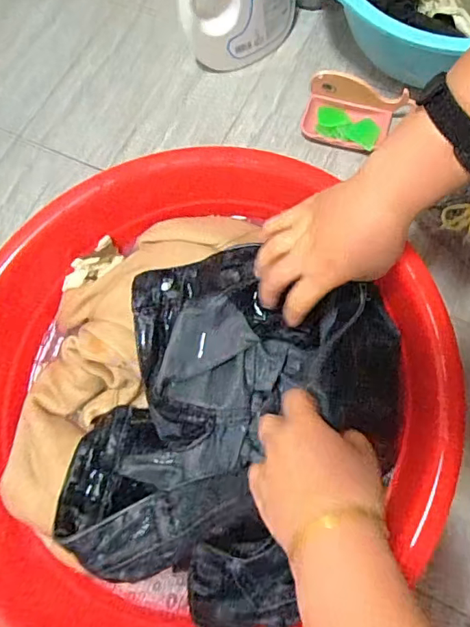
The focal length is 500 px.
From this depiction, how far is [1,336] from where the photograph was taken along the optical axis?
0.565 metres

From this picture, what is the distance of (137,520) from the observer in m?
0.484

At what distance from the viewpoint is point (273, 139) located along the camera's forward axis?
27.85 inches

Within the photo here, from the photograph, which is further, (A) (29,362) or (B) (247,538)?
(A) (29,362)

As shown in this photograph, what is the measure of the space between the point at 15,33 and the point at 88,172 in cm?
33.2

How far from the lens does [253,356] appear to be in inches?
20.20

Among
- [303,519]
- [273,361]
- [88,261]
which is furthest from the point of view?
[88,261]

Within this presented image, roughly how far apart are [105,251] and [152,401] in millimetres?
176

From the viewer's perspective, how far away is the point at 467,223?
1.837ft

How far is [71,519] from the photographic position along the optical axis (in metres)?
0.504

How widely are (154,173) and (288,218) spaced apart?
194 mm

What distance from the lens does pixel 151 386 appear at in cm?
52.2

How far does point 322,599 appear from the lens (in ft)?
0.970

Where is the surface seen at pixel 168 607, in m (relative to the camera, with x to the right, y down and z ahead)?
(-0.053, 0.254, 0.528)

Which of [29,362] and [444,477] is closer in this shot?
[444,477]

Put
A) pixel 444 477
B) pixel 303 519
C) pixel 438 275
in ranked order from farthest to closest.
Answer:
pixel 438 275, pixel 444 477, pixel 303 519

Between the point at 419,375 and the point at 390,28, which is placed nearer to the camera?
the point at 419,375

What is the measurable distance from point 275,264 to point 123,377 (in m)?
0.219

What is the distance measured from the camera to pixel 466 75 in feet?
0.914

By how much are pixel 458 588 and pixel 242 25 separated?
0.731 metres

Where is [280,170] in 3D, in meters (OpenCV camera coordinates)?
(0.049, -0.153, 0.512)

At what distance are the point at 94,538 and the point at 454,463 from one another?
0.306 metres

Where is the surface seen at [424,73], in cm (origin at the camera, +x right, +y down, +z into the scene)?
(27.7, -35.2, 65.6)
